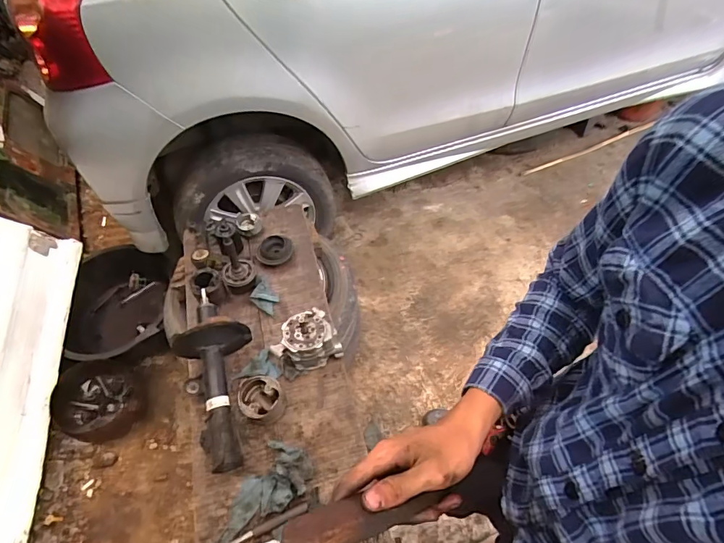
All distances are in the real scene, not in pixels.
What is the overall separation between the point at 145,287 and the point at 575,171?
1.936 m

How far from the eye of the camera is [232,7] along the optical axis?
107.8 centimetres

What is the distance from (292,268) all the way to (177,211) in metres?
0.541

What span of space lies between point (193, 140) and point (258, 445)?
3.456 feet

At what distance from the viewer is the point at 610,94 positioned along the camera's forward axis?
1.686 metres

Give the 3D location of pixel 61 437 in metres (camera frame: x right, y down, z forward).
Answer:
(-0.919, 0.509, 1.300)

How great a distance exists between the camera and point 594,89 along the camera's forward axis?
1619 mm

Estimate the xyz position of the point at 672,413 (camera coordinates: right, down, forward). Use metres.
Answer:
(0.190, 0.087, 0.260)

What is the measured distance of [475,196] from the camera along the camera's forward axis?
1983 mm

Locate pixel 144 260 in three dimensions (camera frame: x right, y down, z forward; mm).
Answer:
(-822, -42, 1605)

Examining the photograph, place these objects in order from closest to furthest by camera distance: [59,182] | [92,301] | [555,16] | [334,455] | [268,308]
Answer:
[334,455] → [268,308] → [555,16] → [92,301] → [59,182]

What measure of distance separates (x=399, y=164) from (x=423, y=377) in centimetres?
77.2

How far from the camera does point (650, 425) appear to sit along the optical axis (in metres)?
0.276

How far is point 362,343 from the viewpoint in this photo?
157.9 centimetres

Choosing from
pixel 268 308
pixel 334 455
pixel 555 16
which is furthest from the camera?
pixel 555 16

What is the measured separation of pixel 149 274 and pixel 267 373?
0.966 meters

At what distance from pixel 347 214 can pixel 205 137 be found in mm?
711

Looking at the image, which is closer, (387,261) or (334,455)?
(334,455)

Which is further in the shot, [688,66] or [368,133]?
[688,66]

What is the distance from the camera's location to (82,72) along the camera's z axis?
113.4 cm

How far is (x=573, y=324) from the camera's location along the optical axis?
0.444m

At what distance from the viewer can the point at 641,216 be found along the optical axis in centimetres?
28.5

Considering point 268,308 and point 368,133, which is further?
point 368,133
